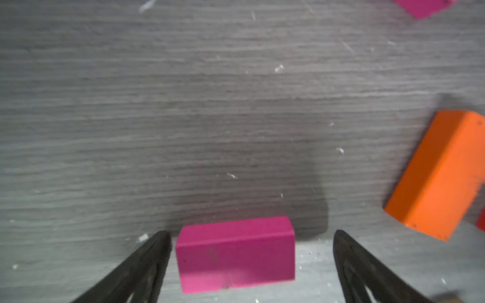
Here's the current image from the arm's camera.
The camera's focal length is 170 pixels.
Query: What's the left-right, up-down, front-back correction to get the jaws on the orange block located at 443,177? No need to be exact.
Result: 95 mm right, 38 mm up, 4 mm forward
Query: fingers to the smooth magenta block located at 235,254 how far
No need to be exact.
Result: 14 mm
